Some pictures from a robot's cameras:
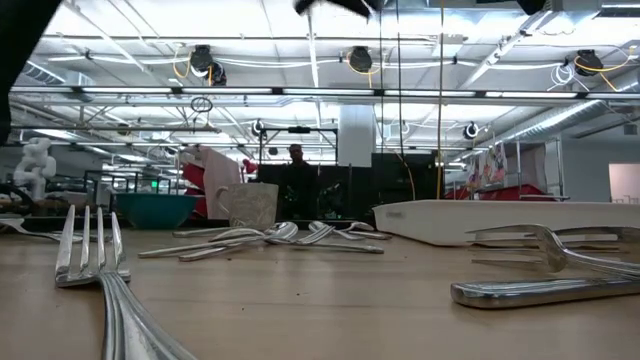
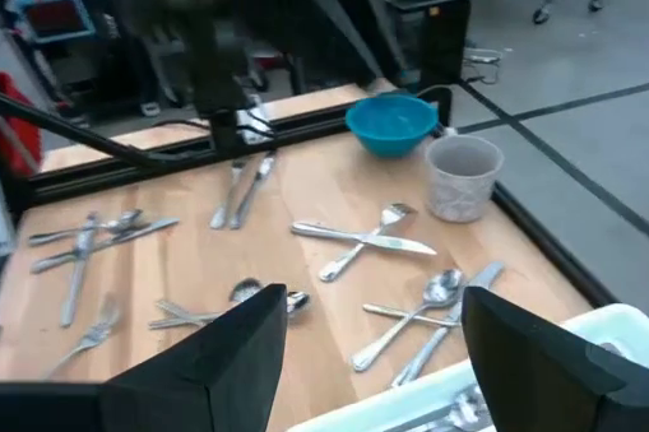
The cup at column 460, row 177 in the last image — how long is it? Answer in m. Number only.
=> 0.127
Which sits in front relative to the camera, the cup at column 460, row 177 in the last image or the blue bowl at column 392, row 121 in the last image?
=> cup
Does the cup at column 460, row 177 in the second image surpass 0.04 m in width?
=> Yes.
